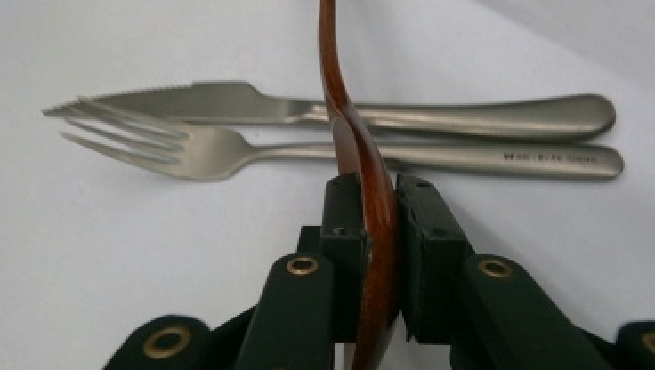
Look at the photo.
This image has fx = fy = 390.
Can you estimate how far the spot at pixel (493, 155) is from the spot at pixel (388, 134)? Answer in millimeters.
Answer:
Roughly 39 millimeters.
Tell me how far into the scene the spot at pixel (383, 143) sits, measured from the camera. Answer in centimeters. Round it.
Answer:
About 15 centimeters from the camera.
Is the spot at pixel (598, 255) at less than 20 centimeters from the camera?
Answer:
Yes.
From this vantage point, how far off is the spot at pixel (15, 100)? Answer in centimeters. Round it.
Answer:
Around 19 centimeters.
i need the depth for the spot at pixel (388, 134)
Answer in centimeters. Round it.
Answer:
I'd estimate 15 centimeters.
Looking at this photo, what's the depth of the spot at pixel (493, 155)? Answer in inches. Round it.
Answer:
I'd say 5 inches.
